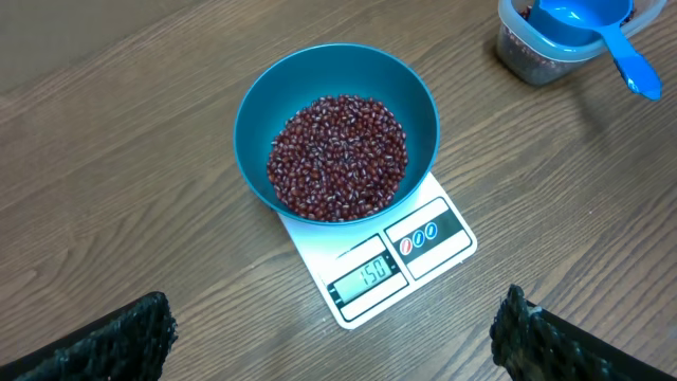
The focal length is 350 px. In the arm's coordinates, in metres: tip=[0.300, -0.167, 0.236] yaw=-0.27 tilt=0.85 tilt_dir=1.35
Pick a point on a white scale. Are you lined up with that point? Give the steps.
White scale: at (372, 259)
Going straight down, the gripper lands at: (351, 326)
Error right in the image: about 0.020 m
Error up in the image: about 0.058 m
Image right, in the arm's axes = (cos(yaw), sin(yaw)) = (cos(-0.27), sin(-0.27)) = (0.964, -0.267)
Image up, in the arm's axes = (-sin(yaw), cos(yaw)) = (0.267, 0.964)
Move = error right * image right + error up * image up = 0.020 * (0.964, -0.267) + 0.058 * (0.267, 0.964) = (0.035, 0.051) m
Goal = tip + move = (0.300, -0.167) + (0.035, 0.051) = (0.335, -0.116) m
Distance to move = sqrt(0.035^2 + 0.051^2) = 0.062 m
Lined up (within 0.02 m)? 0.062 >= 0.02, so no
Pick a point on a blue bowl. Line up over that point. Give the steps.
Blue bowl: at (332, 69)
Going straight down, the gripper lands at: (351, 326)
Error right in the image: about -0.016 m
Error up in the image: about 0.226 m
Image right, in the arm's axes = (cos(yaw), sin(yaw)) = (cos(-0.27), sin(-0.27)) = (0.964, -0.267)
Image up, in the arm's axes = (-sin(yaw), cos(yaw)) = (0.267, 0.964)
Move = error right * image right + error up * image up = -0.016 * (0.964, -0.267) + 0.226 * (0.267, 0.964) = (0.045, 0.222) m
Goal = tip + move = (0.300, -0.167) + (0.045, 0.222) = (0.345, 0.055) m
Distance to move = sqrt(0.045^2 + 0.222^2) = 0.227 m
Lined up before moving (within 0.02 m)? 0.227 >= 0.02, so no
